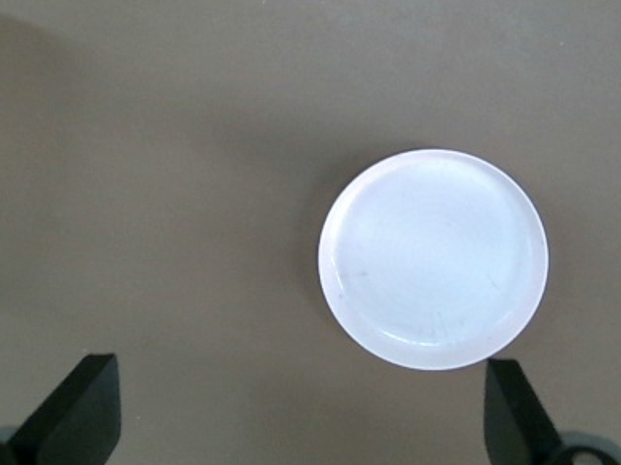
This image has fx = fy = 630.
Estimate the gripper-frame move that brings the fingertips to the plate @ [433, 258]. right: 8.3 cm, then down: 7.2 cm, then forward: 34.3 cm
